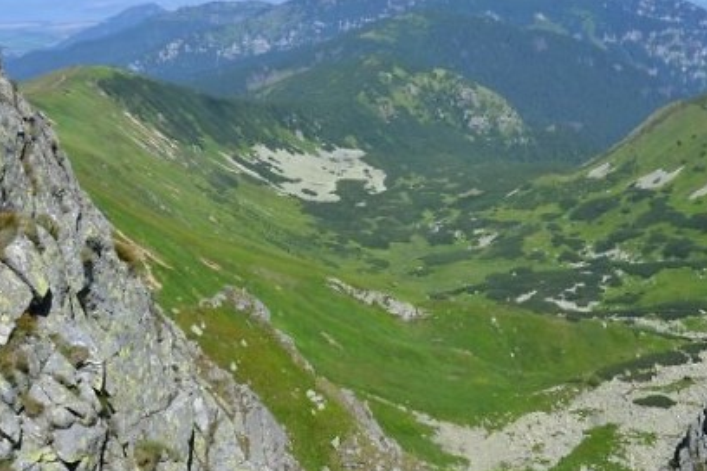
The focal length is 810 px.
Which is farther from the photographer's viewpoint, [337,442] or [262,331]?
[262,331]

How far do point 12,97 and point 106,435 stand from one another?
15.7m

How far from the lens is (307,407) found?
5950cm

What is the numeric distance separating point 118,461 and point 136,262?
14.6 meters

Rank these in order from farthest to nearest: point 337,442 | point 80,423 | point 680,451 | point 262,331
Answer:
1. point 262,331
2. point 337,442
3. point 680,451
4. point 80,423

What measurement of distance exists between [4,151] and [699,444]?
1584 inches

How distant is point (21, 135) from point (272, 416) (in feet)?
92.2

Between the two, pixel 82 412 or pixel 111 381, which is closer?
pixel 82 412

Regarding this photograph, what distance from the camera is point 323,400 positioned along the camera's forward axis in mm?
60759

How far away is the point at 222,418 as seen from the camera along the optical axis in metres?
40.0

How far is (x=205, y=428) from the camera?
124ft

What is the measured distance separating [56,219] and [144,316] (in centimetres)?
596

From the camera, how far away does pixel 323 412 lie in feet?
195

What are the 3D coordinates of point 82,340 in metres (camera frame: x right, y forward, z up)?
(-8.90, 28.18, -3.42)

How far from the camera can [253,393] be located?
55337 millimetres

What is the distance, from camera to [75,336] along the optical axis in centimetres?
2800

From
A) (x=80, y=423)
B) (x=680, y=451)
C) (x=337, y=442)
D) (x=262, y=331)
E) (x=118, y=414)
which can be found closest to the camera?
(x=80, y=423)

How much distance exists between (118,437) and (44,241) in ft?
24.5

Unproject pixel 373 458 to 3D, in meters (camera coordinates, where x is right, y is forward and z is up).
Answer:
(1.55, 58.53, -15.68)

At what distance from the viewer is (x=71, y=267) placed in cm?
3194

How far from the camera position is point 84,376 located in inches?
1065

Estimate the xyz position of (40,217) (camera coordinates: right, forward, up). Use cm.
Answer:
(-1164, 3172, 75)

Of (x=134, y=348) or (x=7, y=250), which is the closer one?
(x=7, y=250)
